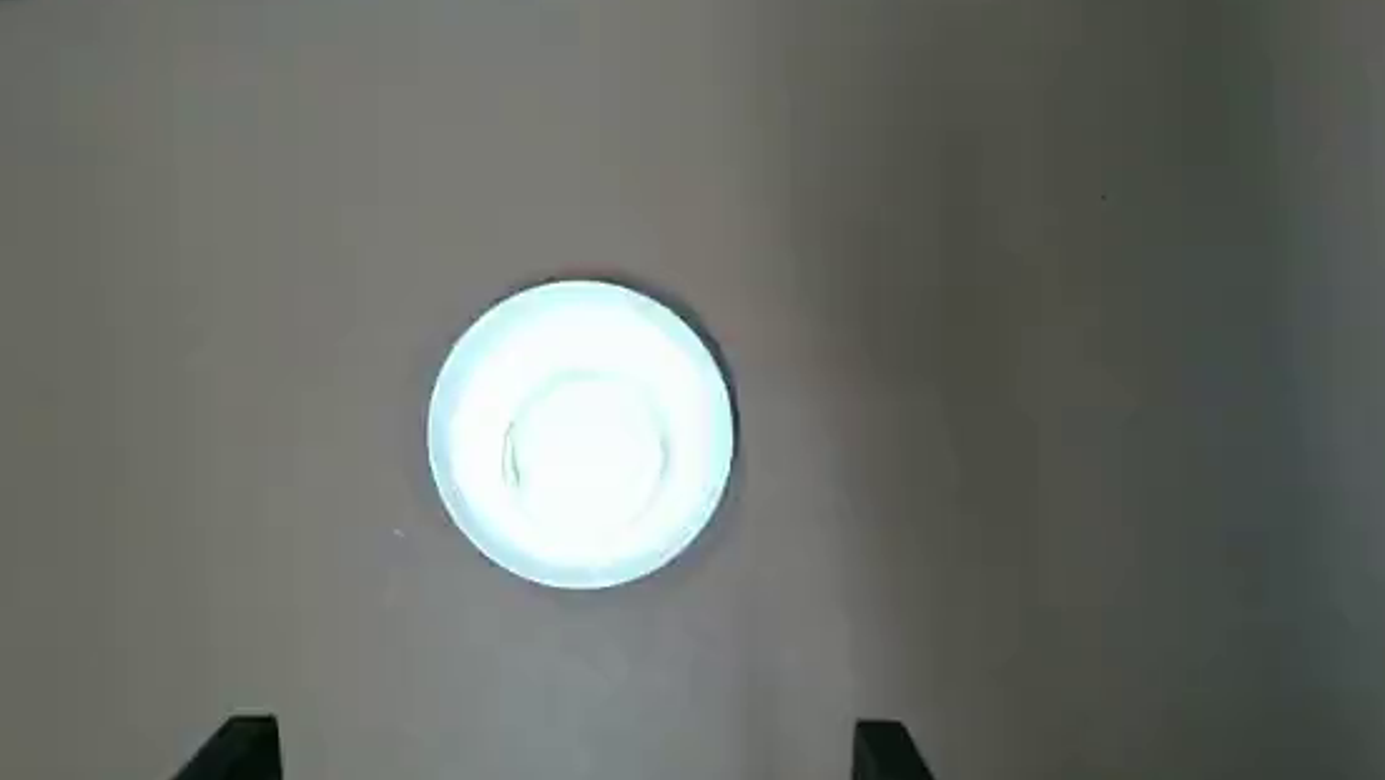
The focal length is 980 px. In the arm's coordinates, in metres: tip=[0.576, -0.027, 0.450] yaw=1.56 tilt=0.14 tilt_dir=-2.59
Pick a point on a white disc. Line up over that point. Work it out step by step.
White disc: at (583, 442)
Where the gripper would land: (676, 496)
Offset right in the image ≈ -0.057 m
Offset up in the image ≈ 0.032 m
Image right, in the arm's axes = (cos(yaw), sin(yaw)) = (cos(1.56), sin(1.56)) = (0.011, 1.000)
Image up, in the arm's axes = (-sin(yaw), cos(yaw)) = (-1.000, 0.011)
Move = offset right * image right + offset up * image up = -0.057 * (0.011, 1.000) + 0.032 * (-1.000, 0.011) = (-0.033, -0.057) m
New position = tip + move = (0.576, -0.027) + (-0.033, -0.057) = (0.543, -0.084) m
Distance to move = sqrt((-0.033)^2 + (-0.057)^2) = 0.066 m
Lined up before moving (within 0.02 m)? 0.066 >= 0.02, so no
